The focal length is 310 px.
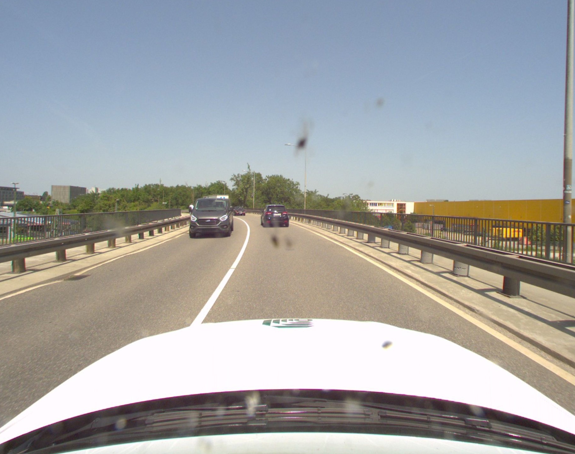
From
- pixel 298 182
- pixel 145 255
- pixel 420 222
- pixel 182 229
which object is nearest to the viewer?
pixel 145 255

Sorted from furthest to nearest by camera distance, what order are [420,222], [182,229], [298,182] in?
[298,182] > [182,229] > [420,222]

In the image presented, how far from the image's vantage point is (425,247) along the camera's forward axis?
689cm

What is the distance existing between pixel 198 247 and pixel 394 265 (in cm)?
720

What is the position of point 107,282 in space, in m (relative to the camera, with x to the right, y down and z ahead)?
(-3.76, 1.12, 6.46)

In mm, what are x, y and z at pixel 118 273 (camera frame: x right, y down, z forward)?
(-3988, 1071, 7301)

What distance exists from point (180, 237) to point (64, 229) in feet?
15.7

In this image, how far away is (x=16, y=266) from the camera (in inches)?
266

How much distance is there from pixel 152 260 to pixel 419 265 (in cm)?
730

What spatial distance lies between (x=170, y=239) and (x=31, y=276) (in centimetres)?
816

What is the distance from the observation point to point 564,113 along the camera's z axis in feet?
22.7

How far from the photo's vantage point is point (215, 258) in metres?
9.07

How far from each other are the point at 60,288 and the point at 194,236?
9577 millimetres

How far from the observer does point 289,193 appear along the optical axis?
2582 inches

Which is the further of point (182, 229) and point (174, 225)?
point (182, 229)

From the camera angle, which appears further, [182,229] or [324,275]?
[182,229]

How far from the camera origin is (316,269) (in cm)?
737

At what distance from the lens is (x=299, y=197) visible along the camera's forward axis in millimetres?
65881

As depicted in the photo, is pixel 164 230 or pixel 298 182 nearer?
pixel 164 230

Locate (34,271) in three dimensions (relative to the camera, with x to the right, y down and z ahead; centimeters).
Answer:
(-577, 100, 702)

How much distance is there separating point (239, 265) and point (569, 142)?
27.0 feet

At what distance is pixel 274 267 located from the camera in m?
7.56

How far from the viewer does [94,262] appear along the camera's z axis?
8383 millimetres
